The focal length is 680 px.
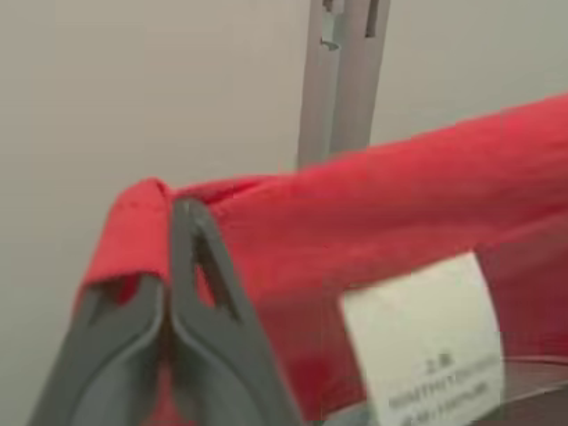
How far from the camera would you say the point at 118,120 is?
1.438ft

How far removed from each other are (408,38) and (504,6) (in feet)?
0.272

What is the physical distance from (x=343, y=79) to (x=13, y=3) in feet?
0.785

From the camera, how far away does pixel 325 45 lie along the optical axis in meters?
0.486

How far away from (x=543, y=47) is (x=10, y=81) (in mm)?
412

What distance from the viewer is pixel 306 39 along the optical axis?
478 millimetres

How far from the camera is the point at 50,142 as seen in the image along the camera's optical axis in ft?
1.388

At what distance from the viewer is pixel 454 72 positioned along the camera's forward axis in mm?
549

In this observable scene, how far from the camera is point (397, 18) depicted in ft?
1.664

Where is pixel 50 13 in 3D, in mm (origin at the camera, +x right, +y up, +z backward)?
(-141, 123, -393)

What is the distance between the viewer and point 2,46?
1.269 feet

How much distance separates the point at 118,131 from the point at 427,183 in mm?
332

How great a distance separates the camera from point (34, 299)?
461 mm

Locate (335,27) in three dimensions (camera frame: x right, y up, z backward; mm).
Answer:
(35, 131, -485)

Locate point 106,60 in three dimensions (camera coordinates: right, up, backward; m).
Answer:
(-0.113, 0.099, -0.420)

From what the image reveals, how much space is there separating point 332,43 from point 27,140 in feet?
0.733

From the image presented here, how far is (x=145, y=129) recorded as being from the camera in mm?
450
